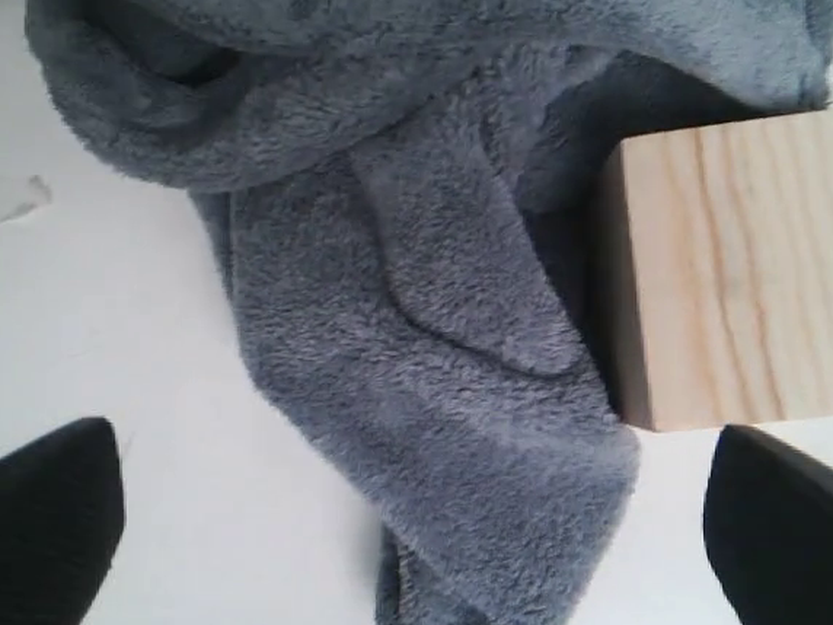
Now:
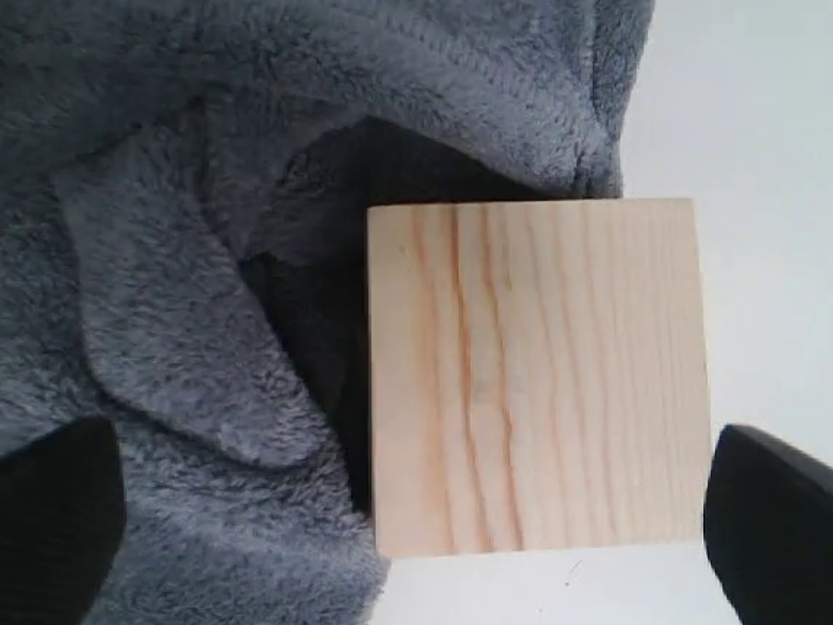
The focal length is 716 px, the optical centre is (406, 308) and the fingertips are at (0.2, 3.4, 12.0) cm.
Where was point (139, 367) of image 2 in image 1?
[442, 293]
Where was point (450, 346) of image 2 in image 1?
[704, 251]
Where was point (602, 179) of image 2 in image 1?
[822, 98]
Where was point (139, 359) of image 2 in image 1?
[442, 285]
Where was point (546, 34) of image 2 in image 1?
out of view
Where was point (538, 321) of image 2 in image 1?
[781, 222]
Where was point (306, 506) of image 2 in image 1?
[577, 403]
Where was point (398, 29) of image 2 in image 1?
out of view
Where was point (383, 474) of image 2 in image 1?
[655, 364]
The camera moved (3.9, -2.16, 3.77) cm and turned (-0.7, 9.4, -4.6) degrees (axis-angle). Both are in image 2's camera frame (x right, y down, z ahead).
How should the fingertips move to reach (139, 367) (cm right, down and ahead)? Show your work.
Same point in image 1: (442, 293)
Lens distortion: small
With the camera's turn undone = (442, 293) rotated by (0.7, -9.4, 4.6) degrees = (326, 282)
Disparity in x = 326 - 139 = 187 px
Pixels from centre = 326 - 406 = -80 px
Depth = (focal length * move right - pixels from centre * move ahead) / disparity = (716 * 3.9 - (-80) * 3.77) / 187 = (2792.4 - (-301.6)) / 187 = 3094 / 187 = 16.5 cm
Right of the camera = (x - centre x) * depth / focal length = (139 - 406) * 16.5 / 716 = -6.2 cm
Down from the camera = (y - centre y) * depth / focal length = (367 - 308) * 16.5 / 716 = 1.4 cm
From the fingertips = (right, down, depth) - fingertips = (-6.2, 1.4, 16.5) - (0.2, 3.4, 12.0) = (-6.4, -2.0, 4.5) cm
Between the fingers? no
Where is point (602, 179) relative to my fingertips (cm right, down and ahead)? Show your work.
Same point in image 1: (822, 98)
Lens distortion: small
With the camera's turn undone = (822, 98) rotated by (0.7, -9.4, 4.6) degrees = (693, 132)
Disparity in x = 693 - 602 = 91 px
Pixels from centre = 693 - 406 = 287 px
Depth = (focal length * move right - pixels from centre * move ahead) / disparity = (716 * 3.9 - 287 * 3.77) / 91 = (2792.4 - 1081.99) / 91 = 1710.41 / 91 = 18.8 cm
Right of the camera = (x - centre x) * depth / focal length = (602 - 406) * 18.8 / 716 = 5.1 cm
Down from the camera = (y - centre y) * depth / focal length = (179 - 308) * 18.8 / 716 = -3.4 cm
From the fingertips = (right, down, depth) - fingertips = (5.1, -3.4, 18.8) - (0.2, 3.4, 12.0) = (4.9, -6.8, 6.8) cm
Between the fingers? no
